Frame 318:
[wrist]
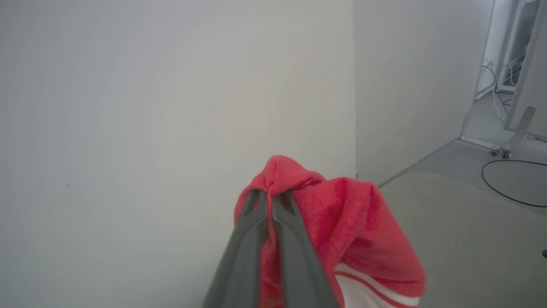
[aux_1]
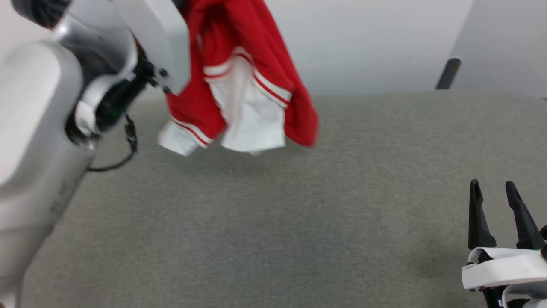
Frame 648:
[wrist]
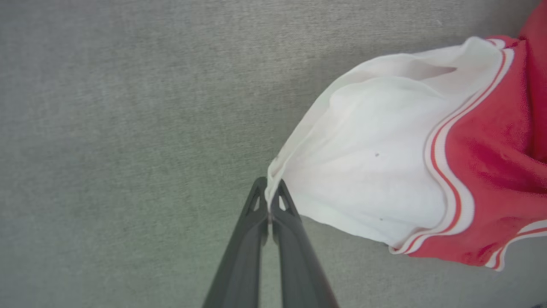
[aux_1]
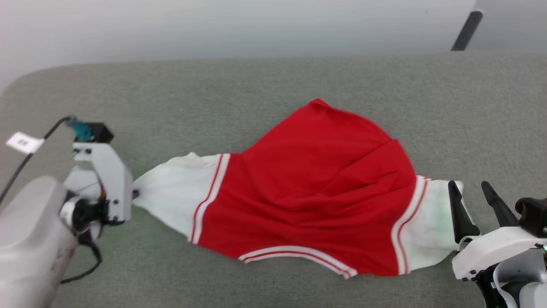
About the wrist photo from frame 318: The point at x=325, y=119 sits 60 centimeters from the camera.
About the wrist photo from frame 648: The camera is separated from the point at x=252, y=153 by 13 centimeters.
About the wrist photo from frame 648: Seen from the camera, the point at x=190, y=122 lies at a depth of 12 centimeters.
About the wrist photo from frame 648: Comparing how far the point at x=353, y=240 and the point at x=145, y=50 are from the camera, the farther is the point at x=353, y=240.
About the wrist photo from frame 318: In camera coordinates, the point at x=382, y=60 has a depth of 63 centimeters.
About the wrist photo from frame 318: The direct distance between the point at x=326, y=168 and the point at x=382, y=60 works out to 37 centimeters.
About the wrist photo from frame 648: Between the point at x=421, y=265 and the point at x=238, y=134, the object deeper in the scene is the point at x=421, y=265.
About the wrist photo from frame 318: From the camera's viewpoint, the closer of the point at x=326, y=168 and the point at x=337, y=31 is the point at x=337, y=31.
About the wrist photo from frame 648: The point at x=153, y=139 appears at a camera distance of 12 centimeters.
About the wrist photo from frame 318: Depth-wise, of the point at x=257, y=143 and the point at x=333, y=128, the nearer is the point at x=257, y=143.
